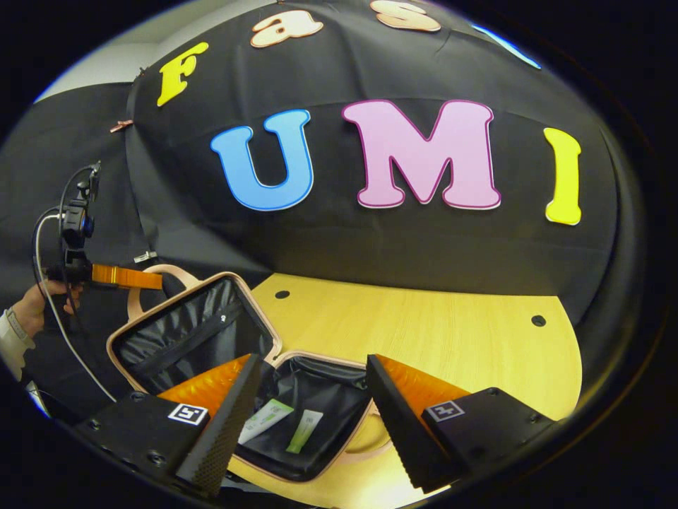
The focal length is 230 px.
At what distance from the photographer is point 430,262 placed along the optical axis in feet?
2.120

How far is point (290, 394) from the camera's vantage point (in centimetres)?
32.6

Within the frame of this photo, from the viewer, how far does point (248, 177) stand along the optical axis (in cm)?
62.1

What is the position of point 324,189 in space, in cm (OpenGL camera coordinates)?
(-3.6, 20.5, -60.8)

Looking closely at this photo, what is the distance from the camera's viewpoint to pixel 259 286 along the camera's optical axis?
0.842 m

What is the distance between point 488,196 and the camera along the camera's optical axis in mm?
471

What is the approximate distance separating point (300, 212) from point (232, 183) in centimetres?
25.5

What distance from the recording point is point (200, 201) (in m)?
0.738

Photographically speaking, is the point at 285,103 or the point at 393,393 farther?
the point at 285,103

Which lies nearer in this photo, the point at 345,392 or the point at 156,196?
the point at 345,392

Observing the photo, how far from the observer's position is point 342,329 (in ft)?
1.930

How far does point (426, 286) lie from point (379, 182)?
0.404 metres

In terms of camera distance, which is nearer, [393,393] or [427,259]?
[393,393]

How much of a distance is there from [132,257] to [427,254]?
0.997 m

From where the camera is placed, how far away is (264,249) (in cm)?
80.6

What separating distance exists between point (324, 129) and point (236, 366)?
0.599m

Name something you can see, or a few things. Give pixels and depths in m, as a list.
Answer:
- table (452,332): 0.522 m

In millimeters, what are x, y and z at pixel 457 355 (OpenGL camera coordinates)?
(299, -271, -444)
